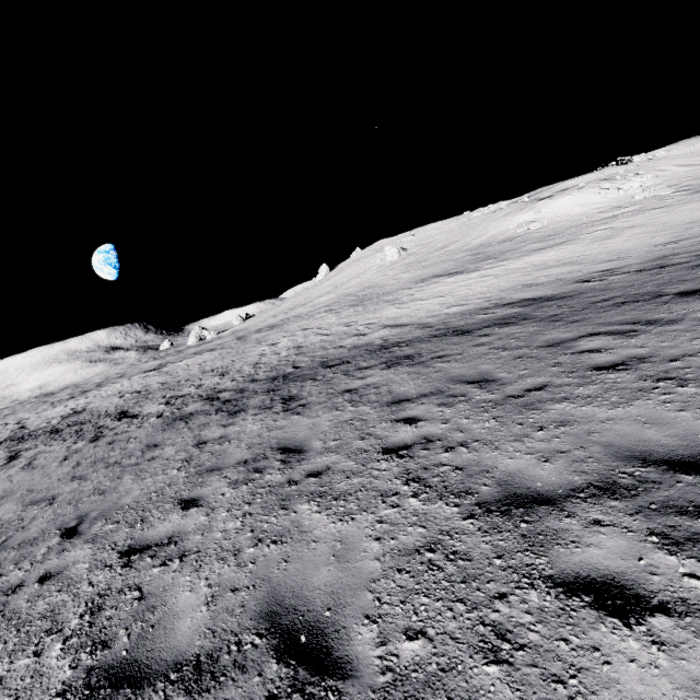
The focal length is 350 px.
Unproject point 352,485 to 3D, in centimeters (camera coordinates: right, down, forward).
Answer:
(4, 194, 503)

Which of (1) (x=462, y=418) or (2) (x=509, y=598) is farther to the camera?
(1) (x=462, y=418)

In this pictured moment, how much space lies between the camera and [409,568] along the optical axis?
333 cm

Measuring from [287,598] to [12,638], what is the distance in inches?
137

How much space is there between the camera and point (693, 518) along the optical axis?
2.94 metres

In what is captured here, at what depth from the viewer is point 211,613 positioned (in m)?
3.53

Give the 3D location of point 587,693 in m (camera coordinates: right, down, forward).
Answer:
(1.41, 2.04, 2.07)

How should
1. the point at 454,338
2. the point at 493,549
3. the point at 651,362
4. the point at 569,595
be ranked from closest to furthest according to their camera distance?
1. the point at 569,595
2. the point at 493,549
3. the point at 651,362
4. the point at 454,338

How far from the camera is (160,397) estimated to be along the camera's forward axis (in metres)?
19.4

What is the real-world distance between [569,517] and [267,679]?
2962mm

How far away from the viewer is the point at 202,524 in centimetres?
522

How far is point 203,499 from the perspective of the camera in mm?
6000

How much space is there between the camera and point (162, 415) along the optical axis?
47.3 feet

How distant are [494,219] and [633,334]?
135 feet

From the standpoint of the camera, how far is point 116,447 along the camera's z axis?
11398mm

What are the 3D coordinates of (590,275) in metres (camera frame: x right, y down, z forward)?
(10.57, -3.30, 15.41)

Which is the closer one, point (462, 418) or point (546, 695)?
point (546, 695)

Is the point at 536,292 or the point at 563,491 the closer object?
the point at 563,491

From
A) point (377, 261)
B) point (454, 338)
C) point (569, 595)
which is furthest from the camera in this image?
point (377, 261)

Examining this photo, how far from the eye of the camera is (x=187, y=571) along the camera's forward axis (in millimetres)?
4273

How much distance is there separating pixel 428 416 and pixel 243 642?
14.4ft

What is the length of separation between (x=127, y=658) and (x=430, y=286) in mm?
26695

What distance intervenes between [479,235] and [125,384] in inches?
1605
